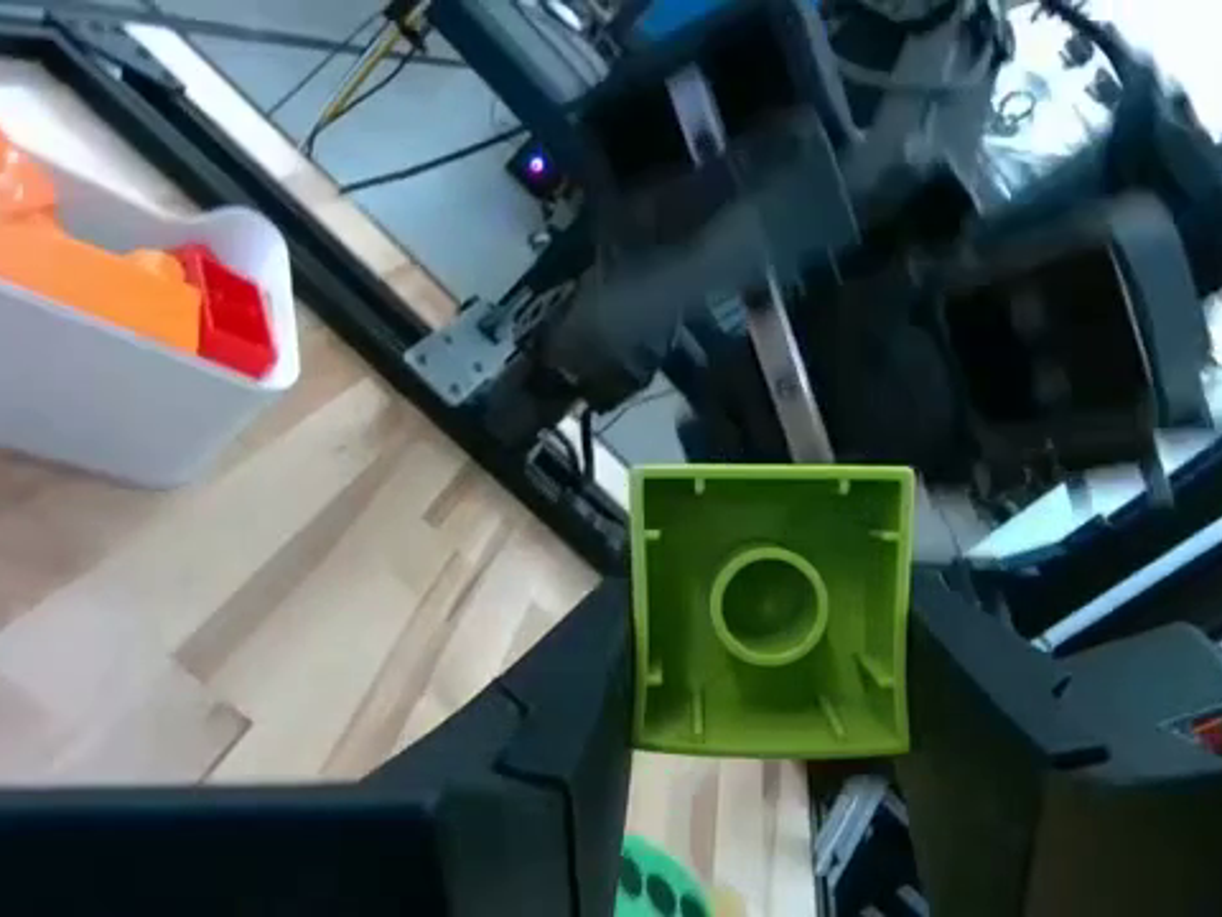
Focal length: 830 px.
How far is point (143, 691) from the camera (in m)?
0.309
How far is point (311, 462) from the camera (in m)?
0.463
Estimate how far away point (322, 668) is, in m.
0.377
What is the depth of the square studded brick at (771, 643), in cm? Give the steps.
Real size ≈ 3.2 cm
Endpoints: (771, 464), (771, 757)
Apparent size = 757 - 464 = 293 px
Distance from the camera = focal length * real size / apparent size = 830 * 3.2 / 293 = 9.1 cm
